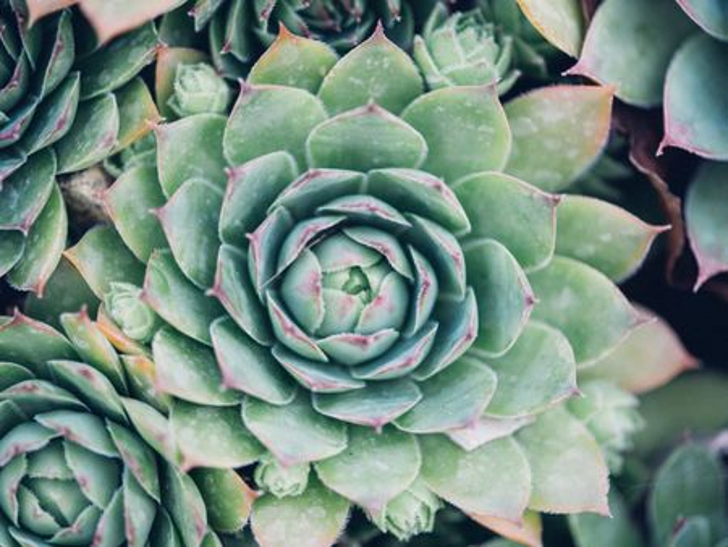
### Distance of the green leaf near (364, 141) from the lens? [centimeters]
It's about 30.4 centimeters away.

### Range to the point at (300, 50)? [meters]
Around 0.303 meters.

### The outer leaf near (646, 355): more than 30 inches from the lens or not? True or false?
False.

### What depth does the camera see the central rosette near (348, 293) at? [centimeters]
It's about 29.7 centimeters away.

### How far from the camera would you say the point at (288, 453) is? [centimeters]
The camera is 28.7 centimeters from the point at (288, 453).

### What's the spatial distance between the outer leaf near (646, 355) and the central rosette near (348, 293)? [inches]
Roughly 2.6 inches in a straight line.

